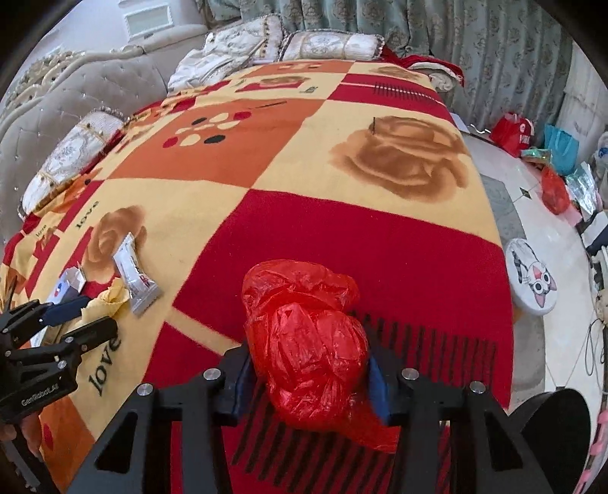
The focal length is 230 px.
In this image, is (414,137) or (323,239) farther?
(414,137)

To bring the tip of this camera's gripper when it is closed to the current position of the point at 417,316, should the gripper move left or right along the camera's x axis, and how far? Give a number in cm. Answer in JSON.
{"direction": "right", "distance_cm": 6.6}

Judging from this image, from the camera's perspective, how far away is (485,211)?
169mm

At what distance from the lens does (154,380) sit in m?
0.12

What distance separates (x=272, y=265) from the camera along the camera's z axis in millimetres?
115

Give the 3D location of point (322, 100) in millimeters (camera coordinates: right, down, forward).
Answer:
(28, -284, 318)

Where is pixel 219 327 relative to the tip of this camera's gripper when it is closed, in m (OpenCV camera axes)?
(-0.054, -0.001, 0.005)

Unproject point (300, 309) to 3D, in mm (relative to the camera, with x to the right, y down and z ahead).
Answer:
(-2, 16, 92)

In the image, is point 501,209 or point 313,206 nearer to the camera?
point 313,206

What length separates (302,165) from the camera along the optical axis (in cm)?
21.4

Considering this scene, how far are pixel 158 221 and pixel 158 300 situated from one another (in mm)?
92

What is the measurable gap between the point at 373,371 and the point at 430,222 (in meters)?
0.13

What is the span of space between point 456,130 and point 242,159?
317mm

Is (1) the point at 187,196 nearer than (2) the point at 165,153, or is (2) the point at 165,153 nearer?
(1) the point at 187,196

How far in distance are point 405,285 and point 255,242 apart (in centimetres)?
10.7

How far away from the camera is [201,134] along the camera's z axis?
29.2 centimetres

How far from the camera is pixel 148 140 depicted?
1.110 feet

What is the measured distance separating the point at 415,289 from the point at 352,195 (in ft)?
0.31

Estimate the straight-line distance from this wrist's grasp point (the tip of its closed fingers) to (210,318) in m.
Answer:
0.06

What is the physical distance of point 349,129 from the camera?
251 mm

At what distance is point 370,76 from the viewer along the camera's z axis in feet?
1.39

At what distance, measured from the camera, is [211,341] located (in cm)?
13.0

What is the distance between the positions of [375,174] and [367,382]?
0.588 feet

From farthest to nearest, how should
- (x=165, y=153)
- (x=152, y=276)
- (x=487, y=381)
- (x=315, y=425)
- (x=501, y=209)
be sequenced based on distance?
(x=501, y=209)
(x=165, y=153)
(x=152, y=276)
(x=487, y=381)
(x=315, y=425)

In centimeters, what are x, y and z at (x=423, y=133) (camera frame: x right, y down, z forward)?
(15.4, -17.8, 24.0)

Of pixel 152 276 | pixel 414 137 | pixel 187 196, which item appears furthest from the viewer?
pixel 414 137

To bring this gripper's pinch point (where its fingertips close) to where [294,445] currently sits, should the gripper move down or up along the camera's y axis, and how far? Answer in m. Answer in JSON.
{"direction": "down", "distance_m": 0.055}
